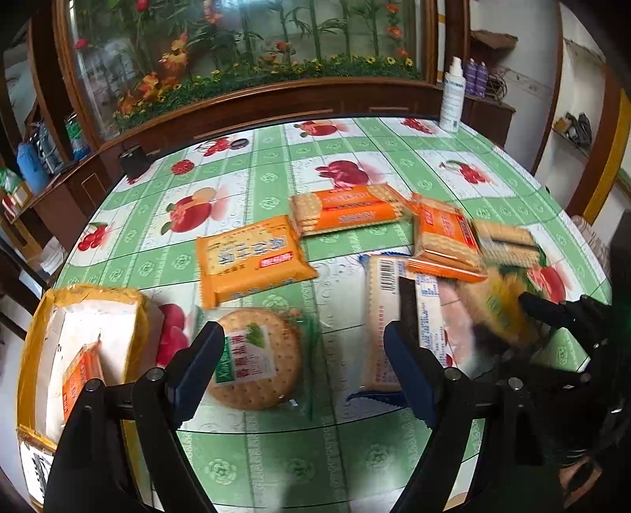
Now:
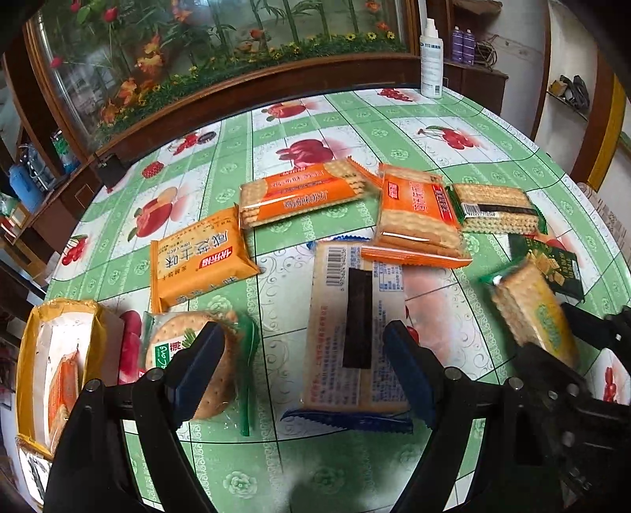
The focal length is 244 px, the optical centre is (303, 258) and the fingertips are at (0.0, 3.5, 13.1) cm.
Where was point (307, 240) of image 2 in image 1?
[355, 252]
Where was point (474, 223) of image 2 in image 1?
[488, 252]
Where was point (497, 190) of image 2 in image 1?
[507, 229]
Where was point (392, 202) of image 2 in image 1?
[428, 227]
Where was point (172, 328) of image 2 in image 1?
[231, 322]
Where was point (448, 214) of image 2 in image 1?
[470, 239]
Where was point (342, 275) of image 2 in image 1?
[392, 282]
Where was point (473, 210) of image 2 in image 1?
[487, 242]
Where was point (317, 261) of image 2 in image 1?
[372, 270]
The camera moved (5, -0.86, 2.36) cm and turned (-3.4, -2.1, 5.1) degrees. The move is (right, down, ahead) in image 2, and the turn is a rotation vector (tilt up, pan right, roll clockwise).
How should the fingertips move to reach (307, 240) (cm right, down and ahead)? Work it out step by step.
Same point in image 1: (355, 252)
Lens distortion: small
With the camera's turn undone = (355, 252) rotated by (3.4, 2.1, -5.1) degrees = (363, 232)
Parallax in x = 363 - 307 = 56 px
Pixels from centre = 363 - 303 = 60 px
Depth = (focal length · move right - pixels from centre · move ahead) / parallax = (244 · 5 - 60 · 2.36) / 56 = (1220 - 141.6) / 56 = 1078.4 / 56 = 19.3 cm
Right of the camera = (x - centre x) · depth / focal length = (307 - 303) · 19.3 / 244 = 0.3 cm
Down from the camera = (y - centre y) · depth / focal length = (240 - 258) · 19.3 / 244 = -1.4 cm
Offset = (right, down, depth) - fingertips = (0.3, -1.4, 19.3) - (0.0, 3.5, 13.1) = (0.3, -4.9, 6.2) cm
Is that point where the fingertips would close? no
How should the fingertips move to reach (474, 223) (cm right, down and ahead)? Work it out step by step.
Same point in image 1: (488, 252)
Lens distortion: too large to triangulate
Estimated depth ≈ 15.9 cm
Right of the camera ≈ 13.7 cm
Down from the camera ≈ -2.8 cm
Offset = (right, down, depth) - fingertips = (13.7, -2.8, 15.9) - (0.0, 3.5, 13.1) = (13.7, -6.3, 2.8) cm
Is that point where the fingertips would close? no
